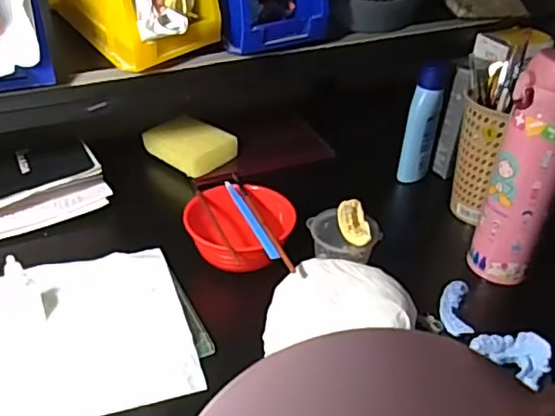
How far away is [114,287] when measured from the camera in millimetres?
560

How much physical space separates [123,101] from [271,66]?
235 mm

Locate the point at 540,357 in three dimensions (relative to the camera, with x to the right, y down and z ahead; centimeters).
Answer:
(21.7, 12.4, 50.0)

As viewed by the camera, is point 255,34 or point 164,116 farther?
point 164,116

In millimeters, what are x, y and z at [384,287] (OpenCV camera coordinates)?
(94, 71, 530)

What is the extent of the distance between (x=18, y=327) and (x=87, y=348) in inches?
2.62

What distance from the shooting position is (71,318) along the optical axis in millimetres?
531

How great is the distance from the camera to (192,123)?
783mm

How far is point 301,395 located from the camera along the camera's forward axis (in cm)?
9.1

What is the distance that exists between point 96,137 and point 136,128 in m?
0.052

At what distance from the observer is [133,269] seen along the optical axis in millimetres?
580

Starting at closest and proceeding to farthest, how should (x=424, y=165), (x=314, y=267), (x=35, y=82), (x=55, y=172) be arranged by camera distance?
(x=35, y=82), (x=314, y=267), (x=55, y=172), (x=424, y=165)

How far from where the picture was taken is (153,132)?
77.3 cm

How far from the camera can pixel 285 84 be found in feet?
2.797

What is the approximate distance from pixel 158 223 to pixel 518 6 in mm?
512

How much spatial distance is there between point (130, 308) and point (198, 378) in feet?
0.330

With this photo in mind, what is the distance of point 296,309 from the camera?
20.33 inches

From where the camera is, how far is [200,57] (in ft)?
1.946

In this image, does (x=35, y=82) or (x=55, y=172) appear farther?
(x=55, y=172)

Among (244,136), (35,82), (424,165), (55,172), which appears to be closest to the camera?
(35,82)

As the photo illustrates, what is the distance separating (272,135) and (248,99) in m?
0.066

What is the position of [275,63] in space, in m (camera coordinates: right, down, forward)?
(-0.003, -0.207, 0.861)

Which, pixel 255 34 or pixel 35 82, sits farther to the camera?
pixel 255 34
